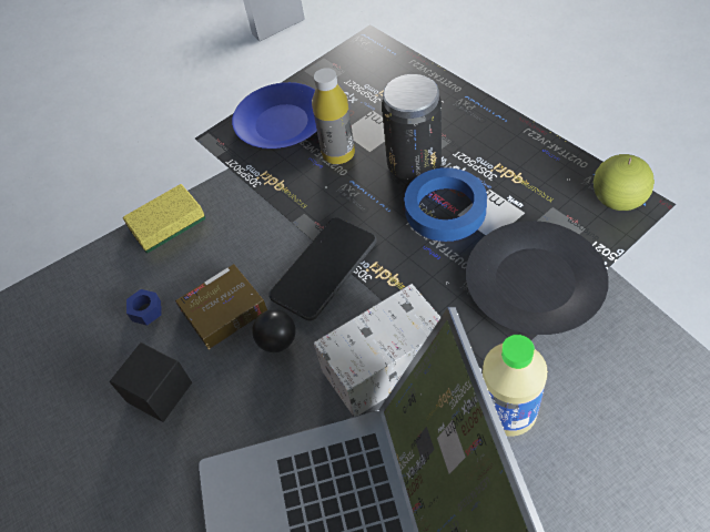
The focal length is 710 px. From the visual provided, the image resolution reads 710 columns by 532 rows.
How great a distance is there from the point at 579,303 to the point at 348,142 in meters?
0.392

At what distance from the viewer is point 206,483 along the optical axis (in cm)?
76.4

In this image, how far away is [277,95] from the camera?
1.122m

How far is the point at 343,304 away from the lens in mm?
894

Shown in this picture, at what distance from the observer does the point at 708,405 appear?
2.521 ft

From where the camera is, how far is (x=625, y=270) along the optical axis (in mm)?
1602

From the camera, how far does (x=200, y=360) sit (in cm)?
86.8

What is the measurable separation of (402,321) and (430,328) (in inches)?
1.30

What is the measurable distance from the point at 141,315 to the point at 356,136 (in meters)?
0.412

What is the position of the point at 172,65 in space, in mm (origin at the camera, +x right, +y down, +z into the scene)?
(-571, -626, 2215)

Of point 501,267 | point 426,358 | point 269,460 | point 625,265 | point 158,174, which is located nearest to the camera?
point 426,358

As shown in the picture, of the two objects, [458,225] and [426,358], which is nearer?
[426,358]

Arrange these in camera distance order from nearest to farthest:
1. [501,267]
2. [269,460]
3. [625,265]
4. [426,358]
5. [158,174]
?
[426,358] → [269,460] → [501,267] → [625,265] → [158,174]

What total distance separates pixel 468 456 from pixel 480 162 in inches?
19.95

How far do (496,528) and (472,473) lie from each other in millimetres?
51

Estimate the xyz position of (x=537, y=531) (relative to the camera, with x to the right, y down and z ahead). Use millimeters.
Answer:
(137, 200, 533)

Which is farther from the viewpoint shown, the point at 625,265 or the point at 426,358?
the point at 625,265

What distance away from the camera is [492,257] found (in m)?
0.899

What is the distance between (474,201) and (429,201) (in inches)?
2.66

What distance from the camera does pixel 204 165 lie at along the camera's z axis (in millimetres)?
1942

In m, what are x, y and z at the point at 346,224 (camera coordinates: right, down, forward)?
(-0.011, -0.056, 0.958)

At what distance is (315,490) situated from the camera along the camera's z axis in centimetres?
74.6

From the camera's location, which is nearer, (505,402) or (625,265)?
(505,402)
